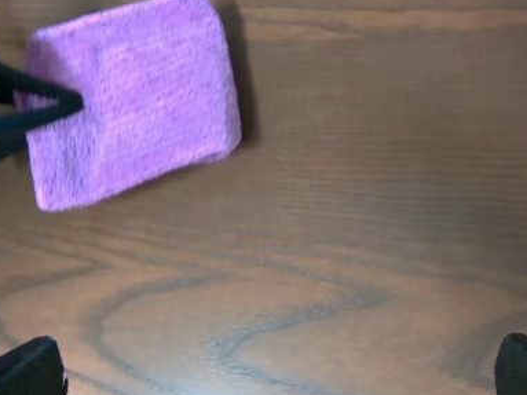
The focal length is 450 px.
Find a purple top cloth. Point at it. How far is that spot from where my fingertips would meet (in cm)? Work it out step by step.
Where the fingertips would meet: at (271, 369), depth ≈ 9.5 cm
Purple top cloth: at (136, 55), depth ≈ 31.7 cm
Forward = object depth − fingertip depth = 31.7 − 9.5 = 22.2 cm
Right of the fingertips ≈ -9.6 cm
Down from the fingertips ≈ -14.2 cm
Distance = √(forward² + right² + down²) = √(22.2² + (-9.6)² + (-14.2)²) = 28.0 cm
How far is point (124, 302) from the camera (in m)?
0.30
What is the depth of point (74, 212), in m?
0.34
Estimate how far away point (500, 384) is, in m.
0.09
